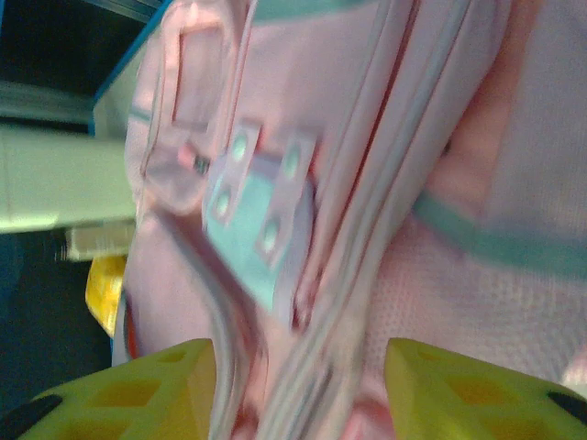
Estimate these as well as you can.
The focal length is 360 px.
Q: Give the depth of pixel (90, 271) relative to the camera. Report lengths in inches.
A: 22.0 inches
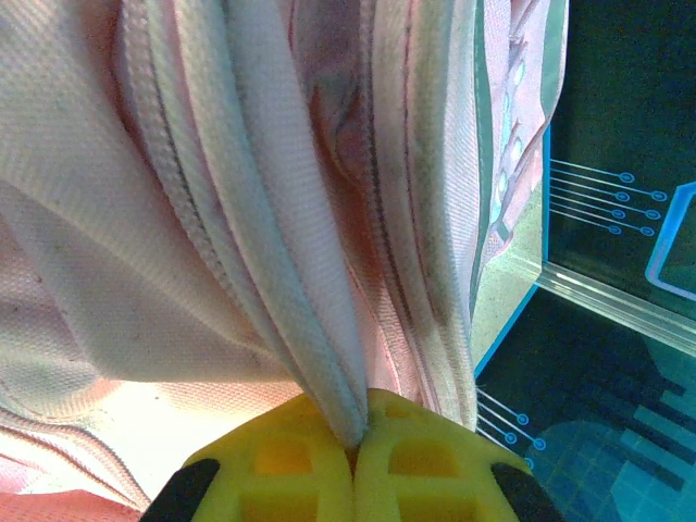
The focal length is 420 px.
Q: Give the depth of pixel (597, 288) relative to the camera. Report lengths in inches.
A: 29.3 inches
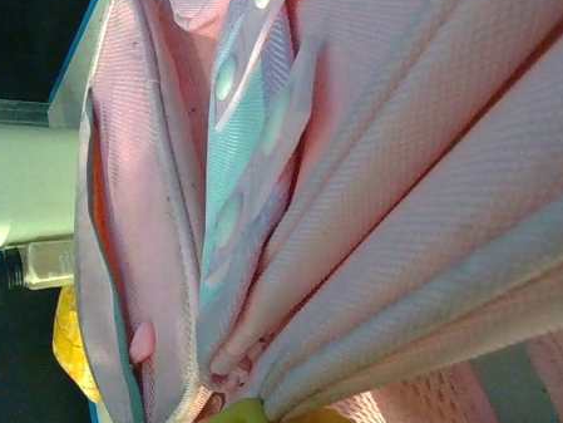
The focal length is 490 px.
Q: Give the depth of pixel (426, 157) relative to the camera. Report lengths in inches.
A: 2.8 inches
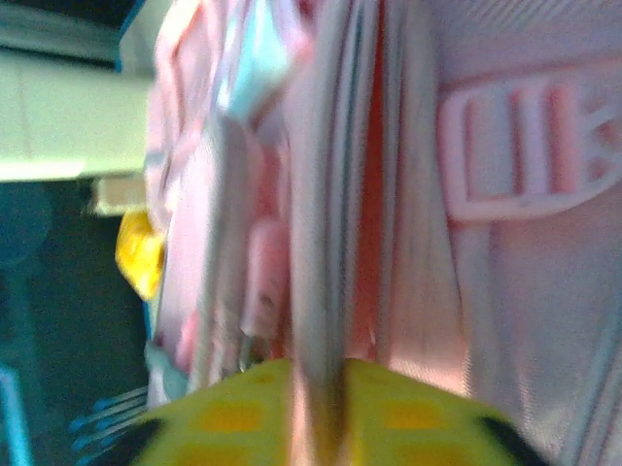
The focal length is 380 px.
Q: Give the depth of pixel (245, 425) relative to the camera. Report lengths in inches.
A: 2.5 inches
